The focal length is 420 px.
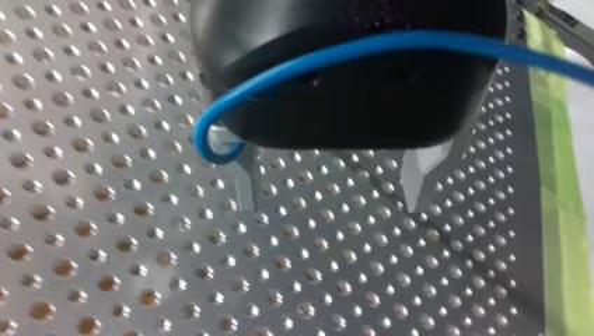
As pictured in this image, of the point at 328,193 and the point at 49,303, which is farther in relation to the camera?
the point at 328,193

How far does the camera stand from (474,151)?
1.146 ft

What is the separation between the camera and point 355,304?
251 mm

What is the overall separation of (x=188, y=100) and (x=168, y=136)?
29 millimetres

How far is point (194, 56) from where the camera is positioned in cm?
27.3

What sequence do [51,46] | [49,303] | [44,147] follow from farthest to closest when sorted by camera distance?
[51,46] > [44,147] > [49,303]

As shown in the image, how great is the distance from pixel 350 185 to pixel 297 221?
5.1cm

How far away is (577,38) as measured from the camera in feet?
1.743

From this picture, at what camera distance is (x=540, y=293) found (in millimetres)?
316

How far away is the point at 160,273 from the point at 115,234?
29mm

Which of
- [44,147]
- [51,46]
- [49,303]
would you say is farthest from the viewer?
[51,46]

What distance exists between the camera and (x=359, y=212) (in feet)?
0.913

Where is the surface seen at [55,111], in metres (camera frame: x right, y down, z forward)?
(-0.129, -0.037, 0.223)

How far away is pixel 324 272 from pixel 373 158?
94 millimetres

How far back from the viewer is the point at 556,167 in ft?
1.276

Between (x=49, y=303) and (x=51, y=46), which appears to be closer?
(x=49, y=303)

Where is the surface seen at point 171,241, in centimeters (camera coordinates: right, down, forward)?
(-6.8, 3.1, 22.2)

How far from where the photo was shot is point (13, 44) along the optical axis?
0.227 meters

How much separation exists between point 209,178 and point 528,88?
34.1cm

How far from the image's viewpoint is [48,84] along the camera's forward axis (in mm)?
227

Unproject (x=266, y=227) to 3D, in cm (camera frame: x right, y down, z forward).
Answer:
(-2.0, 2.7, 24.7)

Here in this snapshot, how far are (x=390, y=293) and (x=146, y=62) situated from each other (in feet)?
0.673

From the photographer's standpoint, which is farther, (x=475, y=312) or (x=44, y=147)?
(x=475, y=312)
